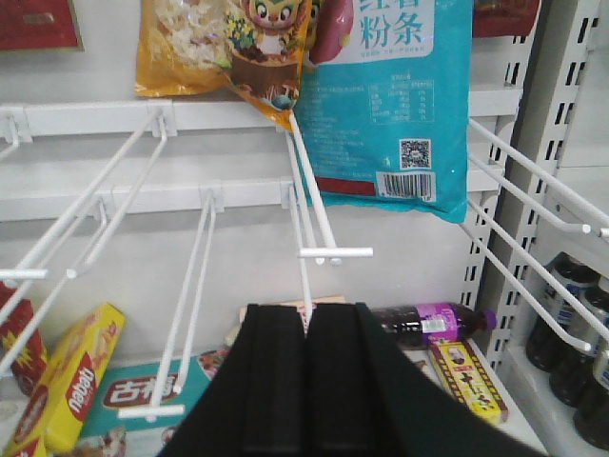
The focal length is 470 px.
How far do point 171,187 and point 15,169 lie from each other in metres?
0.171

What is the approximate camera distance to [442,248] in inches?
26.27

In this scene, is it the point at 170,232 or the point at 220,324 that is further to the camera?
the point at 220,324

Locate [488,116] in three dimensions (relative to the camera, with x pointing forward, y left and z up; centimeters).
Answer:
(55.8, -21.8, 11.5)

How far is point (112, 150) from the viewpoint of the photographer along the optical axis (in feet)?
1.745

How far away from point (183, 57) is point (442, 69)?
23.6cm

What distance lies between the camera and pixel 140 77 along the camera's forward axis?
1.595 feet

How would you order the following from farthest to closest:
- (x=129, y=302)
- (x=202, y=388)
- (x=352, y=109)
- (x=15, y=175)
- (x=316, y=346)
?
(x=129, y=302) → (x=202, y=388) → (x=15, y=175) → (x=352, y=109) → (x=316, y=346)

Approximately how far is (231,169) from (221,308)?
21.9cm

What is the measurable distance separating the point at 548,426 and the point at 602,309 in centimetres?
17.8

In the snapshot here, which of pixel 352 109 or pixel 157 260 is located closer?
pixel 352 109

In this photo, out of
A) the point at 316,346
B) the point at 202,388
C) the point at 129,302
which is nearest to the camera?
the point at 316,346

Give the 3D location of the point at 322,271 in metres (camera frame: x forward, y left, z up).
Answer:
(0.656, -0.025, -0.082)

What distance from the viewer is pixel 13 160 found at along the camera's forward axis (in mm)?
525

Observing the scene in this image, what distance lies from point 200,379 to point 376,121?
38.2cm

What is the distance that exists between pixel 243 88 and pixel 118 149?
18.4cm

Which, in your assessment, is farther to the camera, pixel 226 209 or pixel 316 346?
pixel 226 209

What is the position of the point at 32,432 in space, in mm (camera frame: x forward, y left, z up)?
(484, 280, -226)

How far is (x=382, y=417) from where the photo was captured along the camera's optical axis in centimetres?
7.4

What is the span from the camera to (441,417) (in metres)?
0.071

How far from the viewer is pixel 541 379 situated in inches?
27.08

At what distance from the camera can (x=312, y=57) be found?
1.420 feet

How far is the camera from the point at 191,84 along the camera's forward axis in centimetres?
47.1
